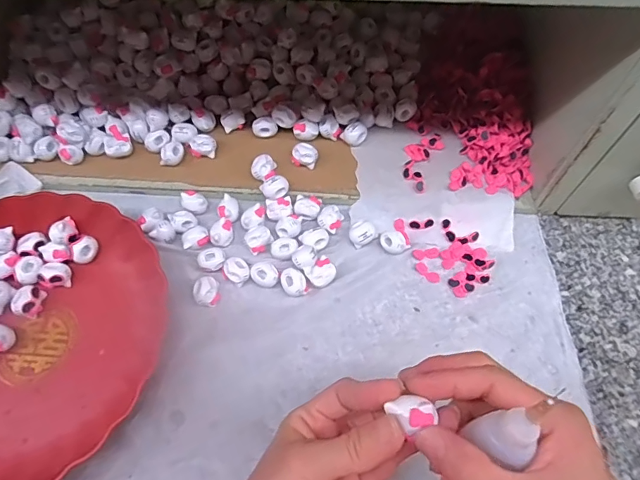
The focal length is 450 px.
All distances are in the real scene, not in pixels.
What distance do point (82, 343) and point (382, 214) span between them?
295mm

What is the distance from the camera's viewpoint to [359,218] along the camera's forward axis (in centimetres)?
43.8

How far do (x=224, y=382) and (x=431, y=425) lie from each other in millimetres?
200

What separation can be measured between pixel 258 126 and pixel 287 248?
0.138 meters

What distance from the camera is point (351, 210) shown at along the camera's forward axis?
0.439 m

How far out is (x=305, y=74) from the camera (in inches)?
18.21

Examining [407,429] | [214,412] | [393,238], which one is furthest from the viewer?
[393,238]

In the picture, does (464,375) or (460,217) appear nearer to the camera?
(464,375)

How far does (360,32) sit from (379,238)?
0.802 ft

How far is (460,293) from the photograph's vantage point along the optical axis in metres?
0.406

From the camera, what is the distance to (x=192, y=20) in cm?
46.6

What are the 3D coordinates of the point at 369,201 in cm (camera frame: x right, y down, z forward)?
(4.9, -3.8, 44.0)

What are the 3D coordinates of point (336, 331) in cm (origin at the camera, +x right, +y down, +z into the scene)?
(1.4, 8.0, 39.3)

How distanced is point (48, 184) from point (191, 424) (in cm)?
28.6

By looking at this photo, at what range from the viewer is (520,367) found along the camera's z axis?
0.379 meters

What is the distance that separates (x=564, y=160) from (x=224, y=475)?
14.71 inches

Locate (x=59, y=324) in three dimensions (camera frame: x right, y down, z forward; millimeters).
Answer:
(-230, 74, 398)

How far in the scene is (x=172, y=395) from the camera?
0.366m

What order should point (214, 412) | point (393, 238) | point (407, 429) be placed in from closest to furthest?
point (407, 429) → point (214, 412) → point (393, 238)

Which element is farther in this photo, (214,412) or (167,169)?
(167,169)

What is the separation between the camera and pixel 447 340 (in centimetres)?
38.8

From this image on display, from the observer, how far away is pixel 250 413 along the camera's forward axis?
0.365m

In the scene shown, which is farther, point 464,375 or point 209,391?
point 209,391
